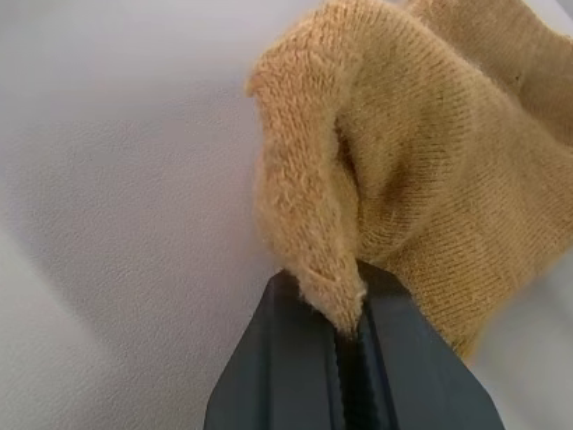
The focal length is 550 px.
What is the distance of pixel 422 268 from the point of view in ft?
0.351

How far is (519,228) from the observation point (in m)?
0.128

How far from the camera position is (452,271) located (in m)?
0.108

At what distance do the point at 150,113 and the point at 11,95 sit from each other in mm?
25

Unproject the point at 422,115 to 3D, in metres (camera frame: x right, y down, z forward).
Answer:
(0.024, -0.018, 0.100)

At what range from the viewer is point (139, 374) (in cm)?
8.4

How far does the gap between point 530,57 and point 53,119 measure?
0.133 metres

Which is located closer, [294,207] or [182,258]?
[294,207]

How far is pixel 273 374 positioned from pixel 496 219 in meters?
0.076

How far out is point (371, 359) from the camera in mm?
66

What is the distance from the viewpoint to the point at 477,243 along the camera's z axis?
0.370ft

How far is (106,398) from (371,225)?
5.4 cm

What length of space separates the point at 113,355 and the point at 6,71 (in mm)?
55

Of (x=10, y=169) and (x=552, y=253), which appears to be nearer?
(x=10, y=169)

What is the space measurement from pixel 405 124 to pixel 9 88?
7.1 centimetres

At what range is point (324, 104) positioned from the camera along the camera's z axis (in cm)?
8.0

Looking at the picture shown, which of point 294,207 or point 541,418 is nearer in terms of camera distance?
point 294,207

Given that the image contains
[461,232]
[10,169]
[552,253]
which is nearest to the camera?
[10,169]

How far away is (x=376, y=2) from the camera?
9.2cm

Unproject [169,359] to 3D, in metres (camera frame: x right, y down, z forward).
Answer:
(-0.019, 0.023, 0.087)

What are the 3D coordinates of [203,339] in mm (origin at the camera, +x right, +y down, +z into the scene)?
(-14, 21, 91)

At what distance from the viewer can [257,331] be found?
7.0cm

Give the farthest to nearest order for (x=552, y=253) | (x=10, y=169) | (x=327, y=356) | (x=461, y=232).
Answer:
(x=552, y=253)
(x=461, y=232)
(x=10, y=169)
(x=327, y=356)
